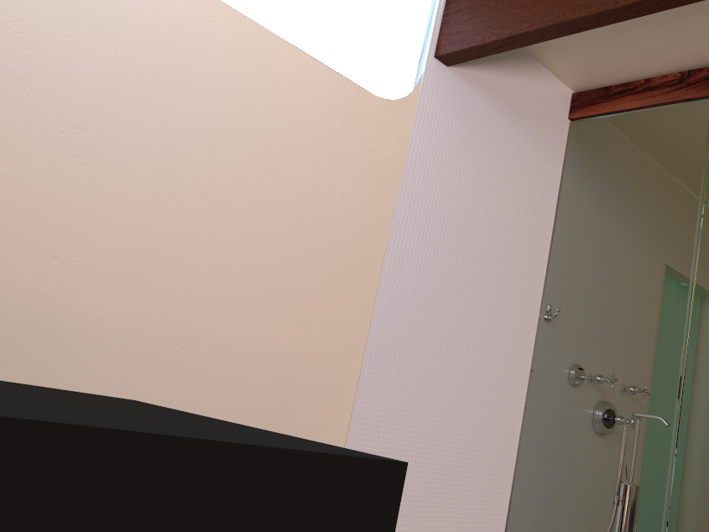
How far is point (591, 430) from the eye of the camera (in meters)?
3.06

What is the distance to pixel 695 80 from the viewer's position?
3222mm

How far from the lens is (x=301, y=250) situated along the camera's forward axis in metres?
2.40

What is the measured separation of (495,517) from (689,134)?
6.01 feet

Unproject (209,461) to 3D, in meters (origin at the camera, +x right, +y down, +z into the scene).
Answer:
(-0.16, 0.22, 0.84)

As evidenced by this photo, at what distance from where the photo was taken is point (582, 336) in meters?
3.21

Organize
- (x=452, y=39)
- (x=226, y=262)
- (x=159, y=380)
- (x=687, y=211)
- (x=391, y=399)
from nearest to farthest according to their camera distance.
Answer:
1. (x=159, y=380)
2. (x=226, y=262)
3. (x=391, y=399)
4. (x=452, y=39)
5. (x=687, y=211)

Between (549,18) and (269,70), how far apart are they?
0.99 meters

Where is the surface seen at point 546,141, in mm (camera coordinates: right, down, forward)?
(897, -581, 3474)

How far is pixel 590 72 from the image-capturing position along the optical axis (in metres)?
3.46

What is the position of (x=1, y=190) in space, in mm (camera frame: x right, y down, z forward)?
(-829, -176, 1754)

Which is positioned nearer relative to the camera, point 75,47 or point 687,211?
point 75,47

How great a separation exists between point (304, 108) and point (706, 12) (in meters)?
1.64

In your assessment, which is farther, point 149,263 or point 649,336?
point 649,336

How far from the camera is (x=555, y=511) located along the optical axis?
3.08 meters

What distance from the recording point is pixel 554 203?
11.5 feet

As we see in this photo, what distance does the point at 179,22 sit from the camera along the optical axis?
6.97ft

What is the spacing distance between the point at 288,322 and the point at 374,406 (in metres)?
0.51

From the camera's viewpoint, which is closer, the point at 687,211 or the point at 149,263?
the point at 149,263

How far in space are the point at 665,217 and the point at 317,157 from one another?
158cm

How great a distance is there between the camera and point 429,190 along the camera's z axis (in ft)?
9.38

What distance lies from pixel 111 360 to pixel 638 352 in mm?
2096

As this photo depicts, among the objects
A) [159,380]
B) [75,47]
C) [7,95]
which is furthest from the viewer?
[159,380]
